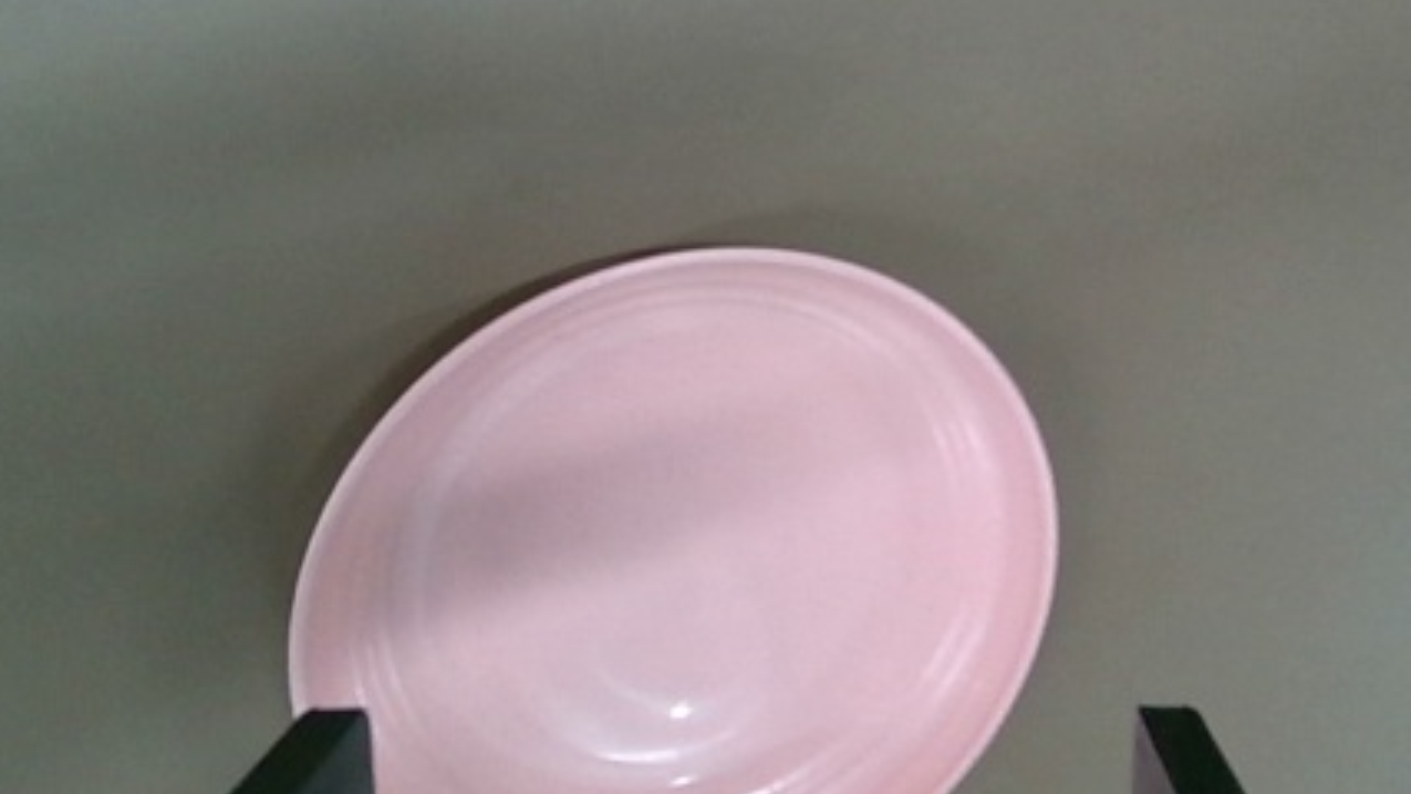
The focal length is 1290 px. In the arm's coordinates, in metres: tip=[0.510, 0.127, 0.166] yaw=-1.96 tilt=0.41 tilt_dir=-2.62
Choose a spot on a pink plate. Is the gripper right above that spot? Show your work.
Pink plate: at (675, 586)
Spot straight below the gripper: (578, 312)
Offset right in the picture ≈ 0.020 m
Offset up in the picture ≈ -0.086 m
Picture right, in the arm's axes = (cos(yaw), sin(yaw)) = (cos(-1.96), sin(-1.96)) = (-0.379, -0.925)
Picture up, in the arm's axes = (-sin(yaw), cos(yaw)) = (0.925, -0.379)
Move = offset right * picture right + offset up * picture up = 0.020 * (-0.379, -0.925) + (-0.086) * (0.925, -0.379) = (-0.087, 0.014) m
Goal = tip + move = (0.510, 0.127) + (-0.087, 0.014) = (0.423, 0.141) m
Distance to move = sqrt((-0.087)^2 + 0.014^2) = 0.088 m
Lined up (within 0.02 m)? 0.088 >= 0.02, so no
